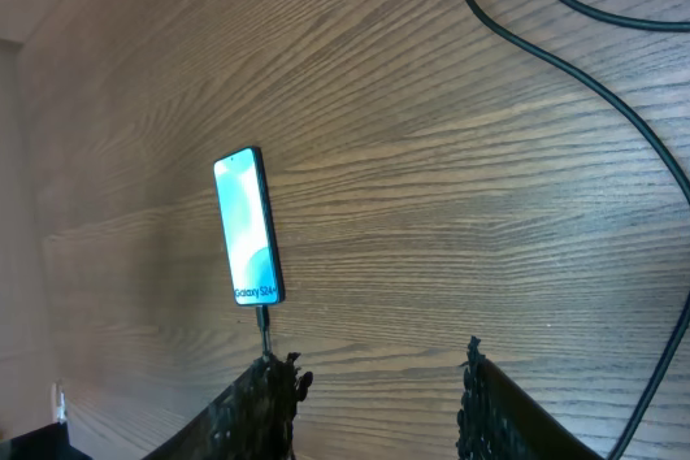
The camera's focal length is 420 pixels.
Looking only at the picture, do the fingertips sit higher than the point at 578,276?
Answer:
No
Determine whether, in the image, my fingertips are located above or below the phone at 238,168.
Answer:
Below
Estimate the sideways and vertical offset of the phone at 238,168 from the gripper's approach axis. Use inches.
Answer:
Left 5.9 in, down 2.2 in
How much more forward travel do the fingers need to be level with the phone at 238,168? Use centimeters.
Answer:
Roughly 34.3 cm
